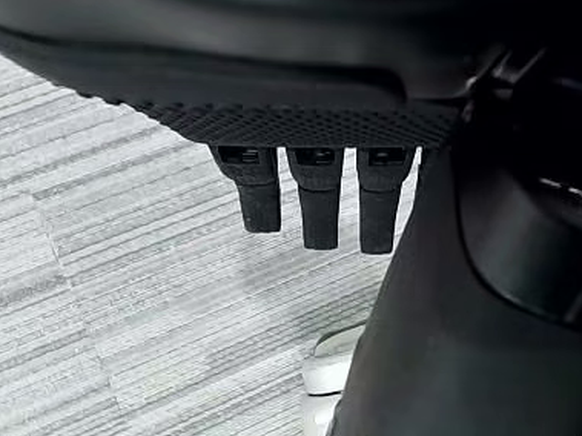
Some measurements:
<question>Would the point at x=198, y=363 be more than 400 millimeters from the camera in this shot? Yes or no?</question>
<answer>yes</answer>
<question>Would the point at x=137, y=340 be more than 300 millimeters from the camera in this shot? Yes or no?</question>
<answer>yes</answer>
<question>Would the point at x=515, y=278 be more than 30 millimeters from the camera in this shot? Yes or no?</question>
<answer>yes</answer>
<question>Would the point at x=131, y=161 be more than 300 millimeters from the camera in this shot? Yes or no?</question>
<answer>yes</answer>
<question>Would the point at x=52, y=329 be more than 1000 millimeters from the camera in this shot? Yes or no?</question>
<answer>no</answer>
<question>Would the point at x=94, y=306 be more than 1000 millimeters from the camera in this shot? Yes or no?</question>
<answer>no</answer>
